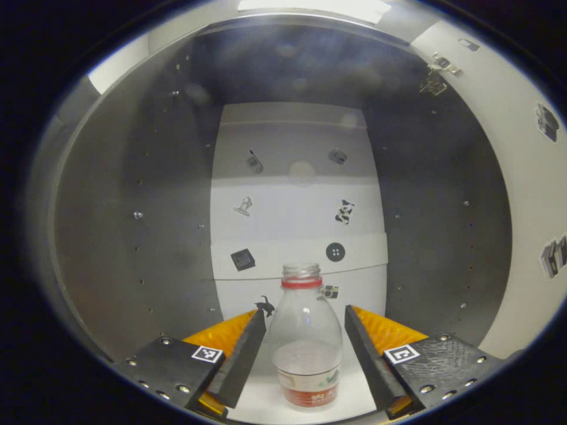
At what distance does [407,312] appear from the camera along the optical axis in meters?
0.260

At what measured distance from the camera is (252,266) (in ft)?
1.192

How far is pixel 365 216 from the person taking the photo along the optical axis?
38.1cm

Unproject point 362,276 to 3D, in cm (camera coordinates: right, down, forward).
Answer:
(17.0, 16.0, 36.4)

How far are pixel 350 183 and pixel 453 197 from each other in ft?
0.760

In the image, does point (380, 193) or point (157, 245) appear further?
point (380, 193)

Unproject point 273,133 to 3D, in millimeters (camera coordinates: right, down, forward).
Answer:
(-27, -201, 389)

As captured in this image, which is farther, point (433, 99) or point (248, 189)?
point (248, 189)

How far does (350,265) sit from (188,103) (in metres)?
0.457

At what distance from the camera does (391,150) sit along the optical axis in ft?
1.044

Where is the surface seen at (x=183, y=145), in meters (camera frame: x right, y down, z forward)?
(-0.151, -0.111, 0.237)

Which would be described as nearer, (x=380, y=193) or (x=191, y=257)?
(x=191, y=257)

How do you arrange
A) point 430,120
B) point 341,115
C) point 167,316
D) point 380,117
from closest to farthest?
point 167,316
point 430,120
point 380,117
point 341,115

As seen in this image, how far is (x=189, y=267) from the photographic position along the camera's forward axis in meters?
0.248

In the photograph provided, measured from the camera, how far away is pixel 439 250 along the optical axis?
205 millimetres

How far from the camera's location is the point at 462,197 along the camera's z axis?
6.20 inches

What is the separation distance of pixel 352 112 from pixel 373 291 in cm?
51.0

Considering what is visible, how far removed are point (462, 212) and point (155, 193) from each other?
37.1 cm

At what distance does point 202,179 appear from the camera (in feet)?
1.061

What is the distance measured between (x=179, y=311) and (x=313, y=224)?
299 millimetres

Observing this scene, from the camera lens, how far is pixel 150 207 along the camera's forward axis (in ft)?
0.543

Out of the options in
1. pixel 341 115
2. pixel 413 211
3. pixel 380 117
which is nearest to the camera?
pixel 413 211

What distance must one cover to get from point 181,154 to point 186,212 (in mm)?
97
